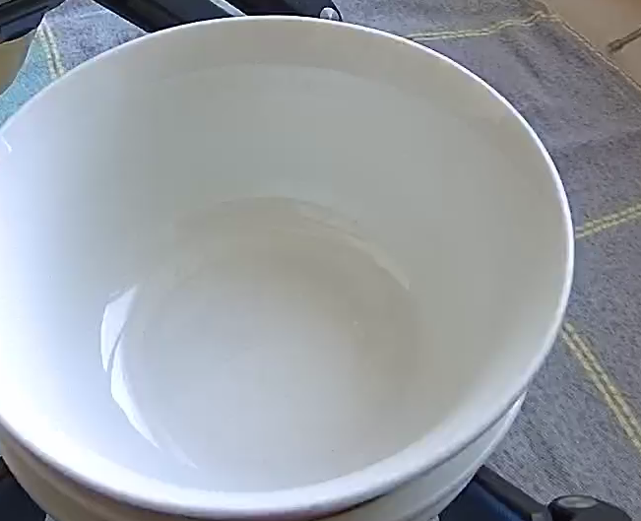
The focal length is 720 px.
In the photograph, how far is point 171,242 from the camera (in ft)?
0.504

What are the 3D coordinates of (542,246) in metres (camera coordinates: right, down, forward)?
(0.036, -0.002, 0.116)

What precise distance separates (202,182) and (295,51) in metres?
0.034

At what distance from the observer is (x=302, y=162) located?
154 millimetres

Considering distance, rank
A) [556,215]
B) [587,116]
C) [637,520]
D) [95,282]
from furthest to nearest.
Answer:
1. [587,116]
2. [637,520]
3. [95,282]
4. [556,215]

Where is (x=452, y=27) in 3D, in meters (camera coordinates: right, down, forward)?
(0.080, -0.139, 0.418)

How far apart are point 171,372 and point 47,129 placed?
2.13 inches

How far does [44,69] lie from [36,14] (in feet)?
0.705

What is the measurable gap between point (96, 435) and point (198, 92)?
7.2cm

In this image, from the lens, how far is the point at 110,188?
0.471ft

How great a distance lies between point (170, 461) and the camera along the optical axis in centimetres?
13.0

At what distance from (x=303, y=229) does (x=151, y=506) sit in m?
0.082

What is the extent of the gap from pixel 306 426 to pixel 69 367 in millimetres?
46

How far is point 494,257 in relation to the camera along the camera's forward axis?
127mm

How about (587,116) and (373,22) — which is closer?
(587,116)

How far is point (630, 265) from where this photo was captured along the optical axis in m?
0.314

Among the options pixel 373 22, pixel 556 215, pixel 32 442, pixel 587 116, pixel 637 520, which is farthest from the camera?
pixel 373 22

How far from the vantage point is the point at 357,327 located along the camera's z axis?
0.147 metres

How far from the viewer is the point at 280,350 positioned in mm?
146

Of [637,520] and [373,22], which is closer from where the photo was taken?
[637,520]

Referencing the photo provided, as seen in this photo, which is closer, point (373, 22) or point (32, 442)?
point (32, 442)

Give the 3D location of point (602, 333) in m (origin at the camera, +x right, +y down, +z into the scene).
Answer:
(0.118, 0.029, 0.288)

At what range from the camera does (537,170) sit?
12.0 cm
